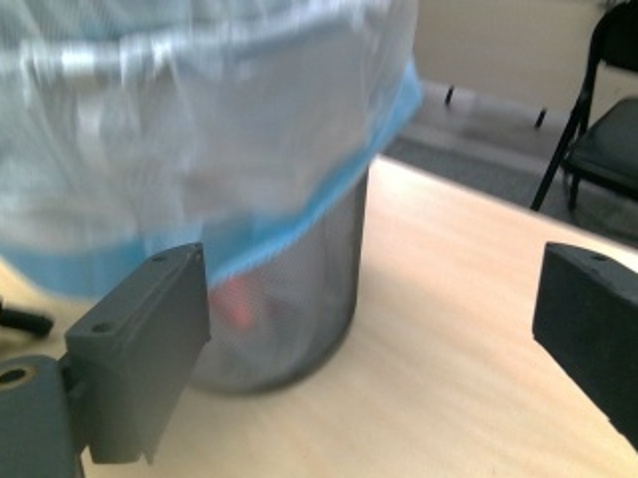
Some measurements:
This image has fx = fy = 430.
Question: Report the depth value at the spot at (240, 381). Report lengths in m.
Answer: Around 0.327 metres.

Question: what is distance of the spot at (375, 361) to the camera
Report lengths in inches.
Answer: That's 13.8 inches.

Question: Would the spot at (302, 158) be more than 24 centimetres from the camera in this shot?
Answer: no

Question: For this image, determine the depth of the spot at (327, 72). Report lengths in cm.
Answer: About 16.1 centimetres.

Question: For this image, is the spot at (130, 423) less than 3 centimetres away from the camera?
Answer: no

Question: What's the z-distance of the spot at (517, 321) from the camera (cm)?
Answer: 36.7 centimetres from the camera.

